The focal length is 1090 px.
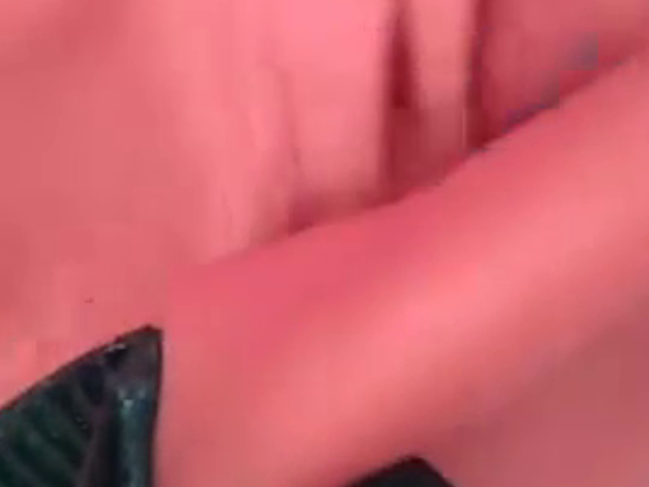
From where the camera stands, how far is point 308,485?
109mm

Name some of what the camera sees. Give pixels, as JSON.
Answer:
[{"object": "red shirt", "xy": [83, 88]}]

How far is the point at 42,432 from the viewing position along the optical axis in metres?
0.110

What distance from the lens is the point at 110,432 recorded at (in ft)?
0.373

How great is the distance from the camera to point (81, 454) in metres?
0.108

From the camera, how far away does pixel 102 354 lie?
0.408 feet

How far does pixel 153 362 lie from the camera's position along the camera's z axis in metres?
0.125

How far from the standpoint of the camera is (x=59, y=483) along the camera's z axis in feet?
0.338

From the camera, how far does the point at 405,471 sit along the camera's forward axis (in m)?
0.110
